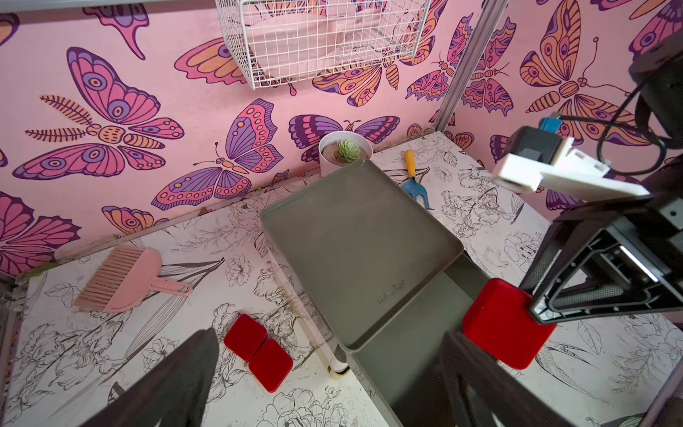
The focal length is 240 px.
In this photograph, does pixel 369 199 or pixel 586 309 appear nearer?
pixel 586 309

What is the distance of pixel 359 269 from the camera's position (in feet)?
0.939

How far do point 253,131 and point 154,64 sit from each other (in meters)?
0.198

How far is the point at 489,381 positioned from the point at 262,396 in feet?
1.350

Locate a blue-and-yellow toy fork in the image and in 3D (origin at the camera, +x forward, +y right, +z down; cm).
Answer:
(413, 180), at (65.3, 22.6, -7.4)

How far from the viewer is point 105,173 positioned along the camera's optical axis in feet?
1.453

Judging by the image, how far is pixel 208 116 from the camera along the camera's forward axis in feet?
1.536

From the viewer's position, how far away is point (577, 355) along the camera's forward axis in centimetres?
44.2

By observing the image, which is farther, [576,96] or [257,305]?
[576,96]

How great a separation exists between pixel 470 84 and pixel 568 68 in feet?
0.756

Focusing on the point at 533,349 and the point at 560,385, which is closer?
the point at 533,349

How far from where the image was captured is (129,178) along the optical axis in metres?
0.470

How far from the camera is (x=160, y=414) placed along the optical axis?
6.1 centimetres

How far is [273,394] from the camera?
0.383 metres

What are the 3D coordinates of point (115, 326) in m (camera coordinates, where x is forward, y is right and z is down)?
(0.423, -0.379, 0.194)

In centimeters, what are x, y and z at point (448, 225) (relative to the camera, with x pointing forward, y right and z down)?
(59.0, 29.1, 3.6)

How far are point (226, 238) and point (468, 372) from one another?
0.532 meters

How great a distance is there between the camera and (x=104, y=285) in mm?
454
